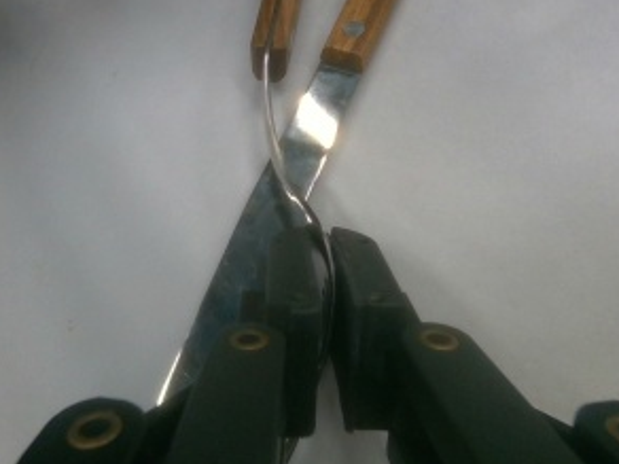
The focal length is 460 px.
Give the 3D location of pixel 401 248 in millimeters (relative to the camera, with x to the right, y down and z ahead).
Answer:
(23, 4, 118)

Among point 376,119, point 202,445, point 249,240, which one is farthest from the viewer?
point 376,119

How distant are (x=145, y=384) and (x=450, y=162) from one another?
0.318ft

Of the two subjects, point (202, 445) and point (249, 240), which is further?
point (249, 240)

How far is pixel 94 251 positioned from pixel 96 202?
0.049ft

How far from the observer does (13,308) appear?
11.8 cm

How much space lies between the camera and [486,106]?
0.132m

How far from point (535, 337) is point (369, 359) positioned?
56mm

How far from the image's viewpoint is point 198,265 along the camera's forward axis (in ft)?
0.392

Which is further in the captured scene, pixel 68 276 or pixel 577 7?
pixel 577 7

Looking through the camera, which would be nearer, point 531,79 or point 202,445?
point 202,445

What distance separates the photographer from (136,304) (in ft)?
0.382

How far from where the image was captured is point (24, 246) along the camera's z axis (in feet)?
0.407

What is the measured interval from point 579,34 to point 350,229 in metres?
0.091

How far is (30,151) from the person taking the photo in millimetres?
135

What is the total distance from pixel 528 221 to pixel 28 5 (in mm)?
179

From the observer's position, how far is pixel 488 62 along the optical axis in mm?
137

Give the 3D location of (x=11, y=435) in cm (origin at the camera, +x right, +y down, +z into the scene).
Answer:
(-7.2, 4.9, 10.6)

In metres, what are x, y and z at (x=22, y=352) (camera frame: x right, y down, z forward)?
(-0.074, 0.031, 0.113)

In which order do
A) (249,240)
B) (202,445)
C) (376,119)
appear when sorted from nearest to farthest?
(202,445), (249,240), (376,119)

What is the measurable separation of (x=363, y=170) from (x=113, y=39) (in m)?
0.096

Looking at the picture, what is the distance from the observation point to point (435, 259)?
0.382 ft

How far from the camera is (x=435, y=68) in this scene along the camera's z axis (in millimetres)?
137
